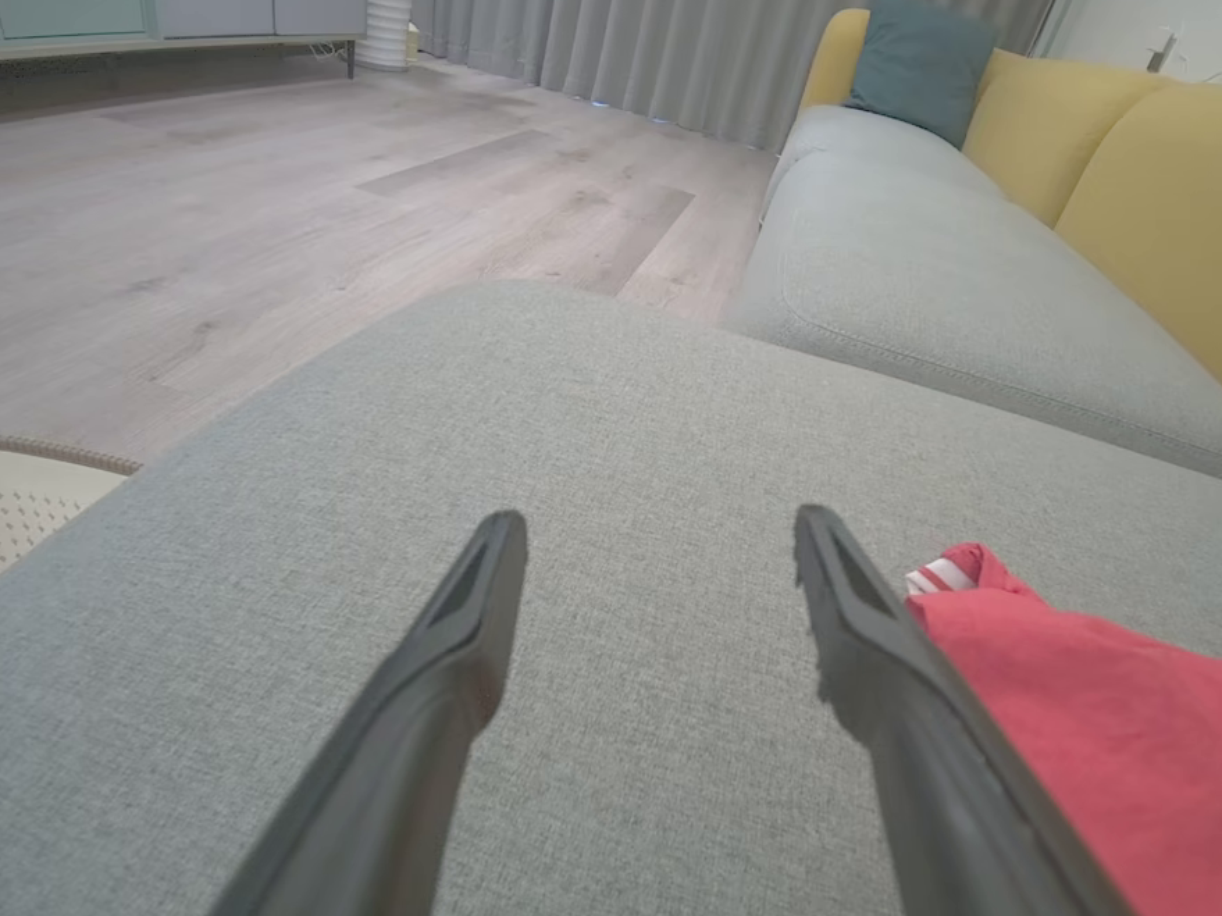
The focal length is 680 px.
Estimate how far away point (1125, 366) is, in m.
0.680
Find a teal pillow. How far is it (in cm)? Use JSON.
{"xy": [925, 53], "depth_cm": 239.2}
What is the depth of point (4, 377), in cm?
82.6
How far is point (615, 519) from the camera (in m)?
0.285
